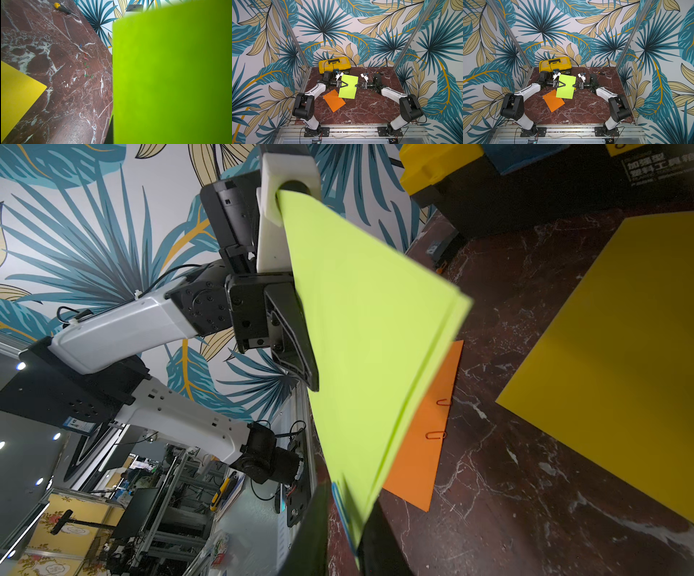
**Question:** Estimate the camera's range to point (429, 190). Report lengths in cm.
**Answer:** Approx. 35 cm

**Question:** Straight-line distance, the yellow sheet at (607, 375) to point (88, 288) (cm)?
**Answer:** Approx. 93 cm

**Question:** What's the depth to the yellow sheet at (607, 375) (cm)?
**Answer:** Approx. 20 cm

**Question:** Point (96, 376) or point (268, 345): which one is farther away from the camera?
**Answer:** Point (96, 376)

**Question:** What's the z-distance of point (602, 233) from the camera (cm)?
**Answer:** Approx. 26 cm

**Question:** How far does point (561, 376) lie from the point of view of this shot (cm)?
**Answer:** Approx. 23 cm

